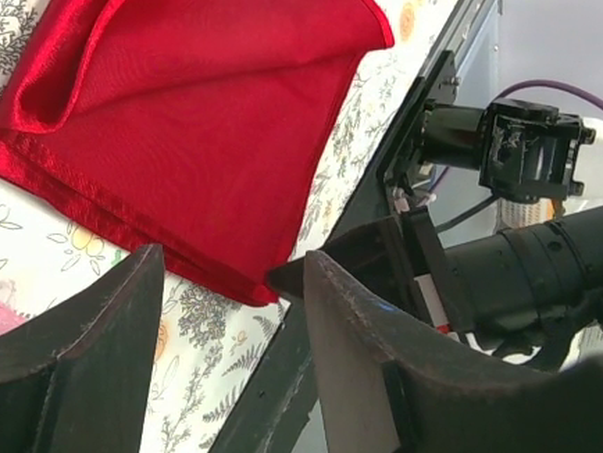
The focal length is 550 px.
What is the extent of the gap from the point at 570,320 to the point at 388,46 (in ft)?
0.824

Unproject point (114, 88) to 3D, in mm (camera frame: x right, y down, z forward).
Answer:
(-78, -57, 217)

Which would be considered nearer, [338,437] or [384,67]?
[338,437]

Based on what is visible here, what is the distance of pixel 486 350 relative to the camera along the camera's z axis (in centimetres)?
29.0

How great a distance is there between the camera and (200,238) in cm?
30.1

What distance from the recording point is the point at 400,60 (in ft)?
1.646

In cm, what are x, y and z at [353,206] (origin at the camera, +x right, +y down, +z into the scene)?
(4.4, -1.8, 48.4)

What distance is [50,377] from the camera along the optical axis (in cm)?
6.2

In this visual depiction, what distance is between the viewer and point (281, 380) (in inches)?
17.16

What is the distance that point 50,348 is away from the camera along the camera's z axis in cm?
7.6

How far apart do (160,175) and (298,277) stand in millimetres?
110

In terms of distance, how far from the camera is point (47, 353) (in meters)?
0.073

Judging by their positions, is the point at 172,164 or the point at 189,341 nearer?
the point at 172,164

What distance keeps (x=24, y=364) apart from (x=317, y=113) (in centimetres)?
33.6

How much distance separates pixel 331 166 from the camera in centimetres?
42.6

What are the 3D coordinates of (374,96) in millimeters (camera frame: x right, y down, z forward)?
(61, -110, 466)

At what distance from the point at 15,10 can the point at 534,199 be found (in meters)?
0.450

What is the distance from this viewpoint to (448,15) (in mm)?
587

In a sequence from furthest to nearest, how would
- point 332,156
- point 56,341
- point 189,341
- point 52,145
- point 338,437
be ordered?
point 332,156
point 189,341
point 52,145
point 338,437
point 56,341

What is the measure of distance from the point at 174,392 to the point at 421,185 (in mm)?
380

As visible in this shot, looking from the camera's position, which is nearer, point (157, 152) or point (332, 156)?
point (157, 152)

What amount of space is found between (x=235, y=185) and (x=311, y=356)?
0.683 feet

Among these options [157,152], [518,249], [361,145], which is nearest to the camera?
[157,152]
